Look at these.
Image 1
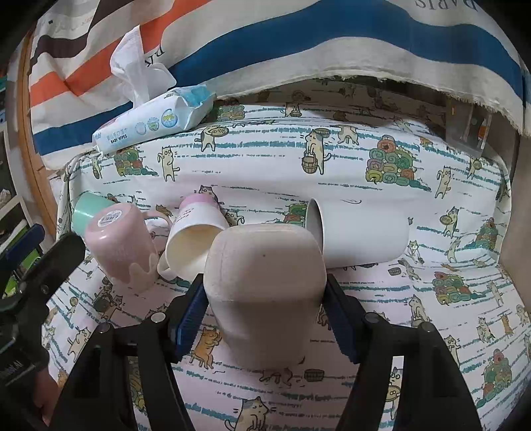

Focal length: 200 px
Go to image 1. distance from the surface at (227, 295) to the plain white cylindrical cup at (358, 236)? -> 14.8 cm
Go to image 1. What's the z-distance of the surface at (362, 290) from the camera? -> 20.0 cm
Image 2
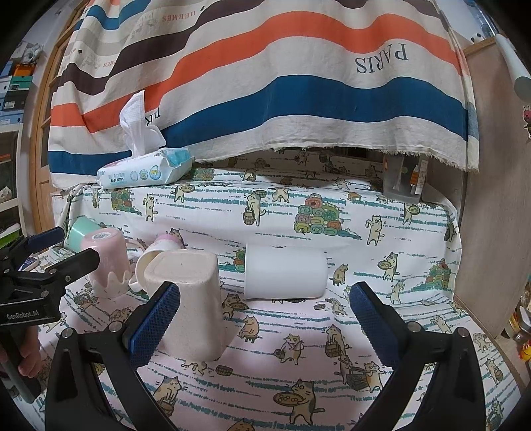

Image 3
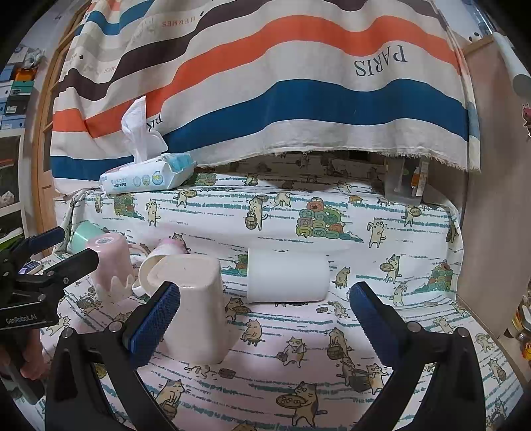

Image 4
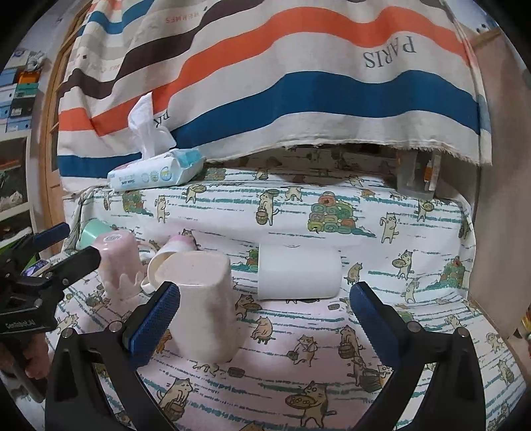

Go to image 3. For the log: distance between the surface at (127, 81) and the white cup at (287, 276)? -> 52.0 cm
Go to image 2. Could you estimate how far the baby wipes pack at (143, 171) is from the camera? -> 31.9 cm
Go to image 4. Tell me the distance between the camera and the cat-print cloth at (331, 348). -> 18.7 cm
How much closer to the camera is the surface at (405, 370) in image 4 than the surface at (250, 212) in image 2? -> 26.9 cm
